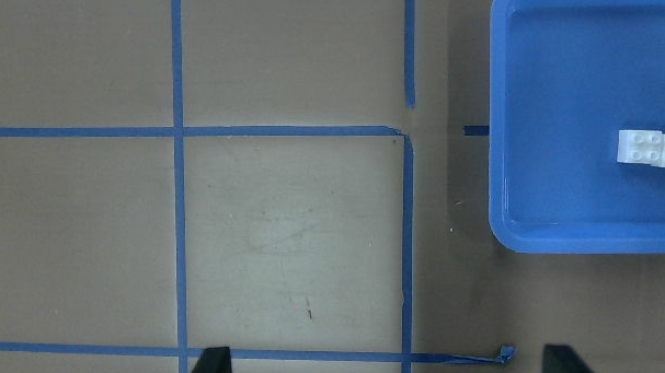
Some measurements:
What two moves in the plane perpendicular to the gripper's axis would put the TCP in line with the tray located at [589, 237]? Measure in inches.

8.5 in right, 1.8 in down.

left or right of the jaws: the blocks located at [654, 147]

Right.

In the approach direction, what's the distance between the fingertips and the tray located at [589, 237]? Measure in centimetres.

Around 33.0 cm.

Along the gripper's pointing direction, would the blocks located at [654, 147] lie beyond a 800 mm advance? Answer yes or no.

No.

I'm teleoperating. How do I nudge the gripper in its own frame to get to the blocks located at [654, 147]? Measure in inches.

10.9 in right, 1.6 in up, 13.3 in forward.

